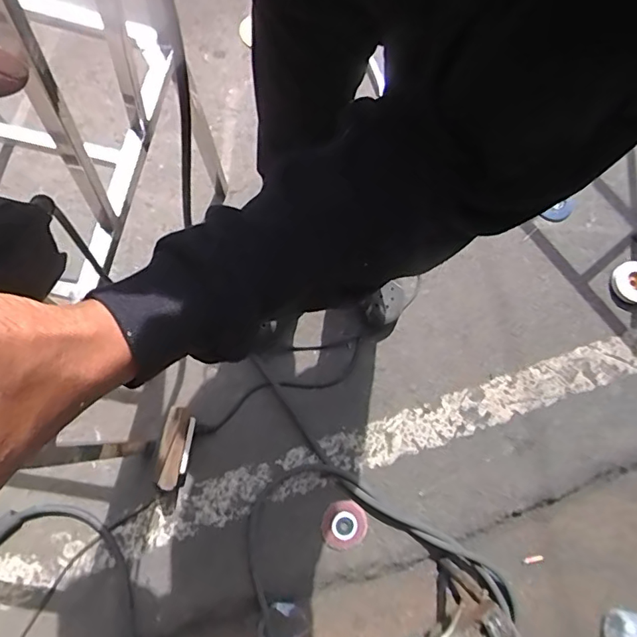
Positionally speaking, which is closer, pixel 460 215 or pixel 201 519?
pixel 460 215

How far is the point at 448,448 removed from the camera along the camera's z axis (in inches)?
40.37

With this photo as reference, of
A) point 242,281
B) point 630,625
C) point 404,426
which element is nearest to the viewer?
point 242,281

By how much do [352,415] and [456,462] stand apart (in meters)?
0.229

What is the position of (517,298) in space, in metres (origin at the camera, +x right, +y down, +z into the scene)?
(0.448, -0.045, 1.118)

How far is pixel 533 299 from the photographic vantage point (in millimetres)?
1115

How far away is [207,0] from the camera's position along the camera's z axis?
48.68 inches

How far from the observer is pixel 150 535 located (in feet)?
3.114

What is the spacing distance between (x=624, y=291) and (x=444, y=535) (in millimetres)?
648

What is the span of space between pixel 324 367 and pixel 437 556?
442 mm

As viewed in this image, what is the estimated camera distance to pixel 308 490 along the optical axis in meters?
0.991

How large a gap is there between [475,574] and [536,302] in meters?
0.580

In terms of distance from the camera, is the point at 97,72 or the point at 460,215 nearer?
the point at 460,215

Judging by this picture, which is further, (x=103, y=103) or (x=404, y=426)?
(x=103, y=103)

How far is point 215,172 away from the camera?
44.84 inches

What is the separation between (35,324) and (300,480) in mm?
883

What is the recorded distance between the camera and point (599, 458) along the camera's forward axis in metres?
0.992

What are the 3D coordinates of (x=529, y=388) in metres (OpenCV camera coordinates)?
(0.444, 0.147, 1.044)

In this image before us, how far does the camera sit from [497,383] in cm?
105.6

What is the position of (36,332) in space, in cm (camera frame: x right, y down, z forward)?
(-9.7, 0.5, 17.2)

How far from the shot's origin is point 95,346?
191mm

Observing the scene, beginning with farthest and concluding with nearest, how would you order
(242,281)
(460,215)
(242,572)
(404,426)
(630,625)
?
(404,426) > (242,572) > (630,625) > (460,215) > (242,281)

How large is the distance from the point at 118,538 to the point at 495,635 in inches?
26.54
